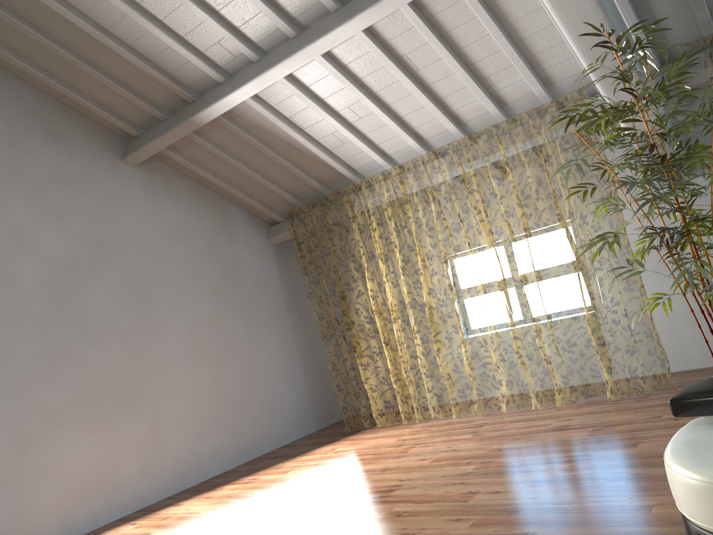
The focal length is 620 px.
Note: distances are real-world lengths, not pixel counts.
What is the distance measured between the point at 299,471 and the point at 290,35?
3629mm

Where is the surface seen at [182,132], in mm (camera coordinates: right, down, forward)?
(-1610, -1243, 5699)

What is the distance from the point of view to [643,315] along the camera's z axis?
11.6 metres

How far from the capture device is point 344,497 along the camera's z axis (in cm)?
419

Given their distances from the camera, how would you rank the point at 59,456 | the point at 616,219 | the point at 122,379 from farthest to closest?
the point at 616,219
the point at 122,379
the point at 59,456

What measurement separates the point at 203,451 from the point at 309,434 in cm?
154

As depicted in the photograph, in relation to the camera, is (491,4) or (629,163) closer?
(629,163)

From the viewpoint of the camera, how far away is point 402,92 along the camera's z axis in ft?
17.9

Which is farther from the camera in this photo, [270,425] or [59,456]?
[270,425]

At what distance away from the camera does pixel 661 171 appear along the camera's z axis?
3766 millimetres

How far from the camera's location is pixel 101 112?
5799mm

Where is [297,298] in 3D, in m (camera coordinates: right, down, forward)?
(-0.73, 0.39, 7.71)

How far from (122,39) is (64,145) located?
125 centimetres

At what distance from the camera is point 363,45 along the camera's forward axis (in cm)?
501

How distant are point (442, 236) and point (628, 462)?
11.6 metres

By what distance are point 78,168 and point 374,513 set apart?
4159 mm

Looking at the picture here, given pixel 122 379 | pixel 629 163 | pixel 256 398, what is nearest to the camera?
pixel 629 163

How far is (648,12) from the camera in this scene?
181 inches

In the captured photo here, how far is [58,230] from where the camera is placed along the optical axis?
5.45m

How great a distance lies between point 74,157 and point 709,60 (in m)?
9.72

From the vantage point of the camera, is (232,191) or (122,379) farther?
(232,191)

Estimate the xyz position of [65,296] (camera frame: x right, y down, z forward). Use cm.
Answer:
(-252, 25, 535)

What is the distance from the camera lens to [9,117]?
5.35m
